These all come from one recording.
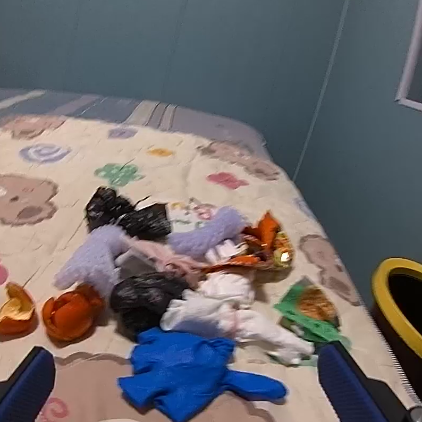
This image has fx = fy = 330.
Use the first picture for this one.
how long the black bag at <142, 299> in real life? About 7.4 cm, I think.
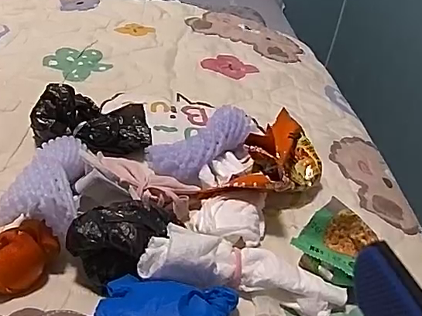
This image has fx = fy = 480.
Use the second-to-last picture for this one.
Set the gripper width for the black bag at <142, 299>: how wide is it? Around 4.5 cm across.
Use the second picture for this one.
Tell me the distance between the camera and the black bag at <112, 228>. About 30.2 cm.
